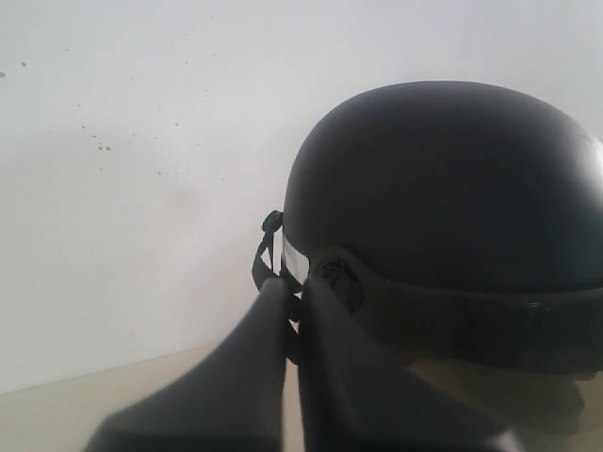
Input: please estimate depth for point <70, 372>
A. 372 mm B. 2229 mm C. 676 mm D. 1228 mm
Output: C
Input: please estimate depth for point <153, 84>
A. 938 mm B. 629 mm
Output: B
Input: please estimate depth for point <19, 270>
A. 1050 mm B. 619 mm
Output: B
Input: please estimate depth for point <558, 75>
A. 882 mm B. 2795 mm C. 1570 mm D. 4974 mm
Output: A
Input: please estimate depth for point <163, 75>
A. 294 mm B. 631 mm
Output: B
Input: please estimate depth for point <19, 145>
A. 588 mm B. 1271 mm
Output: A
